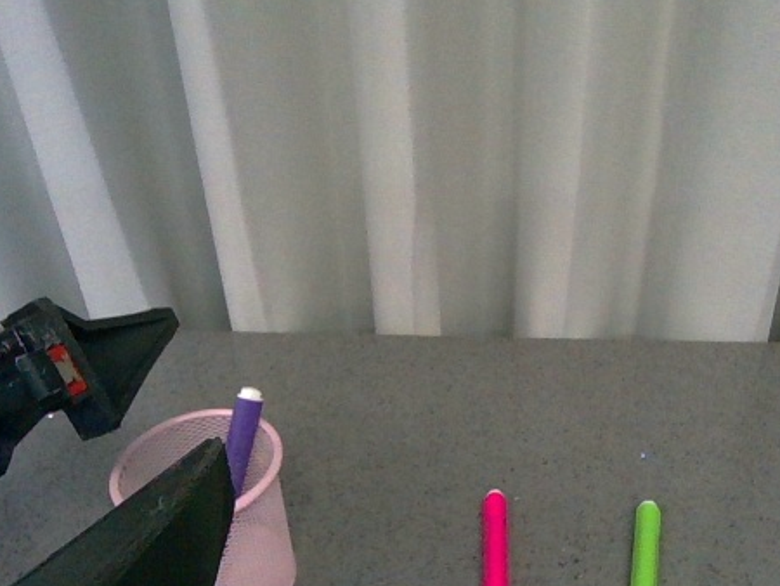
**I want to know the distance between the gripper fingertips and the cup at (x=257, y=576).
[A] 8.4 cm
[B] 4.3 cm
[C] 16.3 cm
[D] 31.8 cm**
D

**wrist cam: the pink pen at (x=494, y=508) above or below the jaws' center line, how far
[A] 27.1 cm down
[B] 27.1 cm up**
A

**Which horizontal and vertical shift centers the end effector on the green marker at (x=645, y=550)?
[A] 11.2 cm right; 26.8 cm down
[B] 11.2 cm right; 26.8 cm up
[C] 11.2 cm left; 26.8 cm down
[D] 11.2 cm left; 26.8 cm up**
A

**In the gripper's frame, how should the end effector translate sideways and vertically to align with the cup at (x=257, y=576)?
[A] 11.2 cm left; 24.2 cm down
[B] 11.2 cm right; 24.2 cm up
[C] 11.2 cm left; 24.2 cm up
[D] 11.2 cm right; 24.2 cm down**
A

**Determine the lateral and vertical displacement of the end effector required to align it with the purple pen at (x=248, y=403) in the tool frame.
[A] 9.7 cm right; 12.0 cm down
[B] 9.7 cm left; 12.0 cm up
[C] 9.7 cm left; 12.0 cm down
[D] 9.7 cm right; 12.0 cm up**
C

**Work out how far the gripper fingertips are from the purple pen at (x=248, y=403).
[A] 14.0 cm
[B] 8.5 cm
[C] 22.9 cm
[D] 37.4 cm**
C

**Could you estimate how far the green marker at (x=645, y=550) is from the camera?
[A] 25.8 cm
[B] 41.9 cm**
B

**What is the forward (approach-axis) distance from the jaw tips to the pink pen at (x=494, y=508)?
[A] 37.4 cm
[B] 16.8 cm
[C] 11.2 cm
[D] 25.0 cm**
D

